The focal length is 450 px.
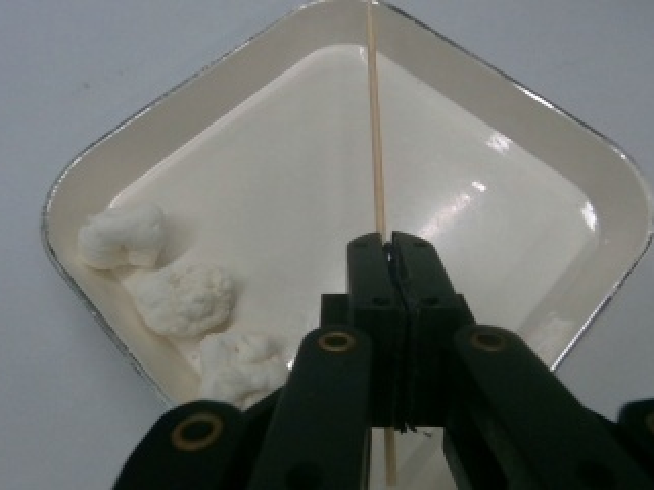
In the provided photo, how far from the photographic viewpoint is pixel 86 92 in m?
0.18

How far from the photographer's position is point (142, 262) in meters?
0.14

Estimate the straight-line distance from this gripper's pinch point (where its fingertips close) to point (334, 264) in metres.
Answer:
0.04

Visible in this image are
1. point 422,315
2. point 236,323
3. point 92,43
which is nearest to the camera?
point 422,315

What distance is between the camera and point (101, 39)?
7.79 inches

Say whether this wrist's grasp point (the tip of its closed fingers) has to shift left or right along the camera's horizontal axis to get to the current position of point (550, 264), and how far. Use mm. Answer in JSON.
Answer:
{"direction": "right", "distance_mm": 60}

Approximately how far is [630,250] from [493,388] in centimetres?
9.9

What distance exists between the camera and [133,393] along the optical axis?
13.3 centimetres

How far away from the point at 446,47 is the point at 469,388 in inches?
5.49

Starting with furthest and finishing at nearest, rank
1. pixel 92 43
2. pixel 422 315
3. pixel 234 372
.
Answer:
pixel 92 43 > pixel 234 372 > pixel 422 315

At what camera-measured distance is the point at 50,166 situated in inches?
6.69

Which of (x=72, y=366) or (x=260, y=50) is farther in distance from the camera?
(x=260, y=50)

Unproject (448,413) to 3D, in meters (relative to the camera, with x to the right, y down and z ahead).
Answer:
(0.021, 0.029, 0.076)

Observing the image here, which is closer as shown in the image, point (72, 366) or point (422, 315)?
point (422, 315)

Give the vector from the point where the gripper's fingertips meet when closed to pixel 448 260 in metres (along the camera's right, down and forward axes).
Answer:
(0.027, -0.002, 0.032)

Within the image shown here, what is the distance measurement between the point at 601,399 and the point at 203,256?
0.428 ft

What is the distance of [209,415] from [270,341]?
6.9 cm

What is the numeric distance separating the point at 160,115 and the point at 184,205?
0.03 meters

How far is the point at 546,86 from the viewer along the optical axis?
177 millimetres

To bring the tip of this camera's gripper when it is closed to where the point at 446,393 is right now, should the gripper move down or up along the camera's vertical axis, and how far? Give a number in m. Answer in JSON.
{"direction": "down", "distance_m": 0.018}

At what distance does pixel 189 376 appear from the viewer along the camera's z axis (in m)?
0.13

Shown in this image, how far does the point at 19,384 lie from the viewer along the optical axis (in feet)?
0.45

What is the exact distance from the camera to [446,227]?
0.494ft

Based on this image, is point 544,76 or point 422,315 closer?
point 422,315

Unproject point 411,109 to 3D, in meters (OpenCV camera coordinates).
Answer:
(0.033, -0.053, 0.172)

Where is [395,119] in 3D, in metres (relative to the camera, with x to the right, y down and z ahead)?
(0.027, -0.049, 0.171)

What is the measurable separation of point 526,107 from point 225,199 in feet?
0.36
